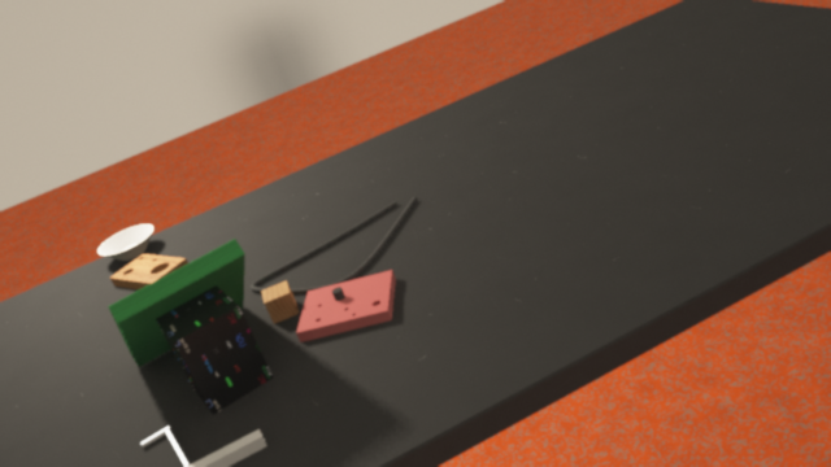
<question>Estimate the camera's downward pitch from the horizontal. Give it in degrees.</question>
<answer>About 26°.</answer>
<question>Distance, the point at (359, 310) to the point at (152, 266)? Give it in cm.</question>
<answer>About 41 cm.</answer>
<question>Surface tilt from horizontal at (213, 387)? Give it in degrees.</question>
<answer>About 90°.</answer>
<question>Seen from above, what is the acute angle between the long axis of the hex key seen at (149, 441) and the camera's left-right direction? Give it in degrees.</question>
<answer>About 58°.</answer>
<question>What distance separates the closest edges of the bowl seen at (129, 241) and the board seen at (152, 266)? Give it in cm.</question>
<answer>About 2 cm.</answer>
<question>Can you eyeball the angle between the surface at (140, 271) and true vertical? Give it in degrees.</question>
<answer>About 90°.</answer>
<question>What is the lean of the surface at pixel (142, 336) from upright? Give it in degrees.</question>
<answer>About 49°.</answer>
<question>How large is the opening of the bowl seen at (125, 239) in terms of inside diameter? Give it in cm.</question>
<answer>About 8 cm.</answer>
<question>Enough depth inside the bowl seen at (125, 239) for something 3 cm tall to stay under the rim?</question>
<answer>No.</answer>
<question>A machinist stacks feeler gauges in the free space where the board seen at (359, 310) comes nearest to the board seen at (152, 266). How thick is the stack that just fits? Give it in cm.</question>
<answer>About 27 cm.</answer>
